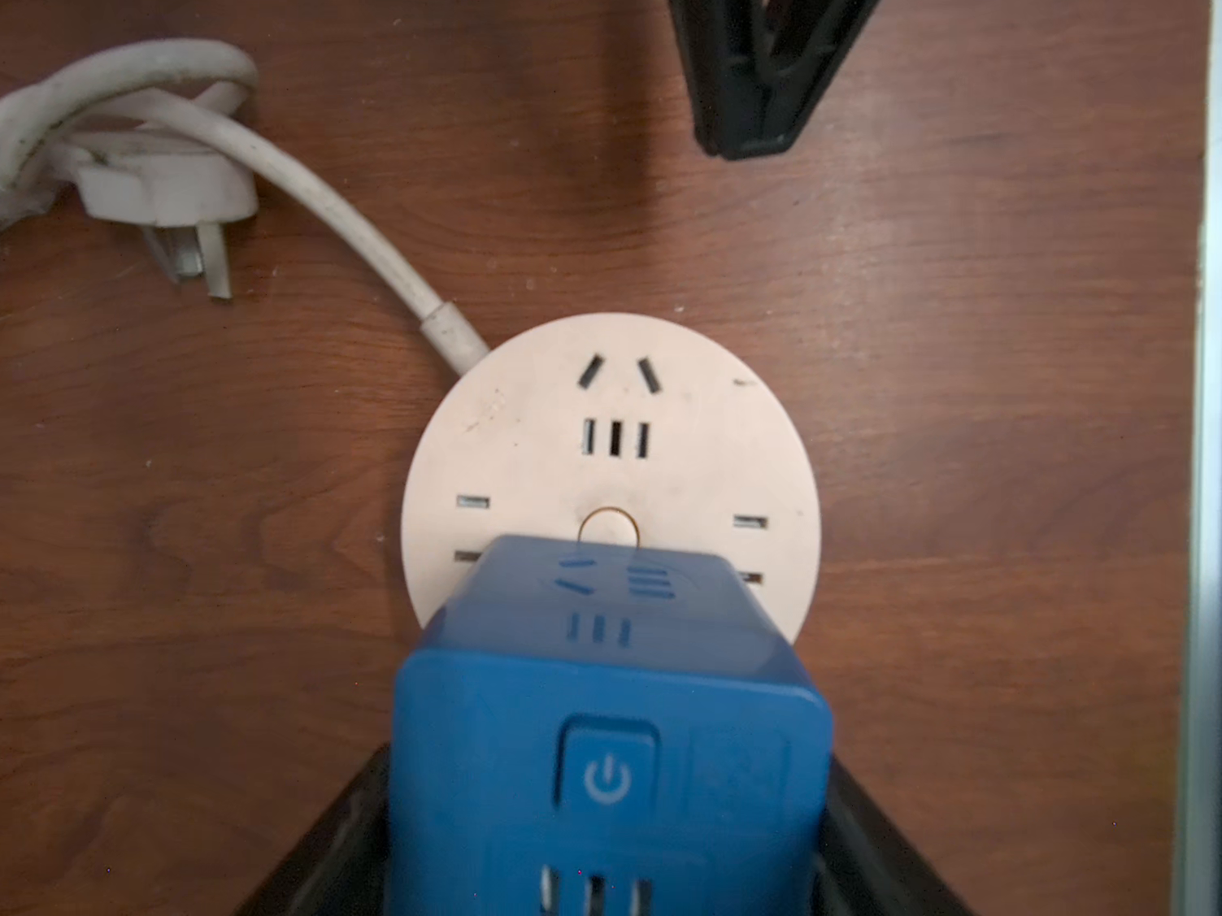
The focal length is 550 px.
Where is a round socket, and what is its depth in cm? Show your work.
Position in the image: (532, 449)
Edge pixels: (410, 465), (815, 480)
Apparent size = √((815 − 410)² + (480 − 465)²) = 405 px
Real size ≈ 10.5 cm
Distance from the camera = focal length × real size ÷ apparent size = 550 × 10.5 ÷ 405 = 14.3 cm
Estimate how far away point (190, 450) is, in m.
0.16
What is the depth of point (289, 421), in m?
0.16
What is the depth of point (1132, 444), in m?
0.16
